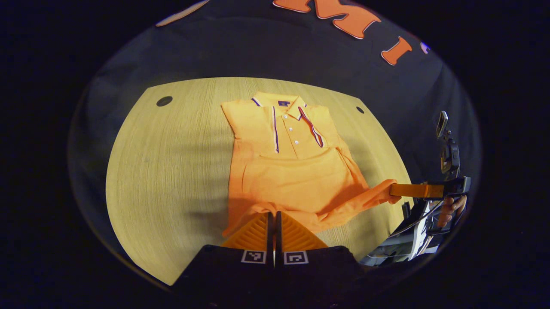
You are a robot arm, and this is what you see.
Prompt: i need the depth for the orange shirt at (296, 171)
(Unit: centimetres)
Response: 29.3

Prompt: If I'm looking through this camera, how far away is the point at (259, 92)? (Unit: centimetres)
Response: 41.9

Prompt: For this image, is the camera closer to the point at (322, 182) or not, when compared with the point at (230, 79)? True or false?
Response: true

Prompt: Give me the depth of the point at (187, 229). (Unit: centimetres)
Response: 17.6

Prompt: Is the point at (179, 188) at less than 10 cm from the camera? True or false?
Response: false

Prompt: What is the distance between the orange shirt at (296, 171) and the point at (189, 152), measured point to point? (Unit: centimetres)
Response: 23.9

